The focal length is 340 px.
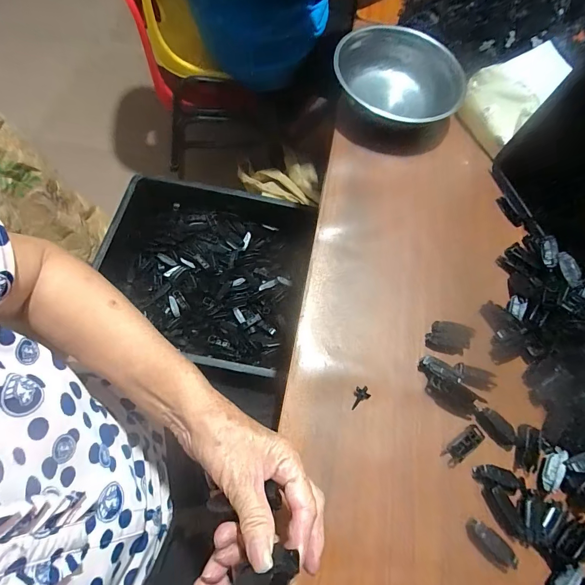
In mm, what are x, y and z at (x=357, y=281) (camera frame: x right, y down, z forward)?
(86, -14, 446)

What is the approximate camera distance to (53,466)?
9.89 inches

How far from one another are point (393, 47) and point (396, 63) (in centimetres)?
2.6

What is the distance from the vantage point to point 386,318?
0.432 metres

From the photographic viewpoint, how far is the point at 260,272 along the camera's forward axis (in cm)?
84.3

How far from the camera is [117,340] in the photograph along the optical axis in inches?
11.16

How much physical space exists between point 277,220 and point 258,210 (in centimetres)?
5.4

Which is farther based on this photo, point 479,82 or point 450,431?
point 479,82

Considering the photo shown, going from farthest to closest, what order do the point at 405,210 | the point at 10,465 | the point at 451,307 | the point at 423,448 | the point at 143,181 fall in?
the point at 143,181, the point at 405,210, the point at 451,307, the point at 423,448, the point at 10,465

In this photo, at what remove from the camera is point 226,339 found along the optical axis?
2.524 ft

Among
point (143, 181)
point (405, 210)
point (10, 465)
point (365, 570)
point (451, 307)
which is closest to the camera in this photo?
point (10, 465)

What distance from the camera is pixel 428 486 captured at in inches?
14.39

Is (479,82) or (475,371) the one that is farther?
(479,82)

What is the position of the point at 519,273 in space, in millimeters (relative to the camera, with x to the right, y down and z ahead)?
(312, -26, 468)

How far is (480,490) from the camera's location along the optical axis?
36.9 cm

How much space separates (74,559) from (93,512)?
0.100 ft

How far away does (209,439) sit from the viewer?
24.5 centimetres

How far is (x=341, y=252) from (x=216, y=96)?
2.222 ft

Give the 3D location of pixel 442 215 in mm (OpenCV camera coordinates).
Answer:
(225, -115, 510)

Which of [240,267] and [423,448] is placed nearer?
[423,448]

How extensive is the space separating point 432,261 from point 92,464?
1.485 feet

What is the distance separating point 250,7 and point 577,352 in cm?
87.0

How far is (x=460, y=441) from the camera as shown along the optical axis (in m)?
0.375
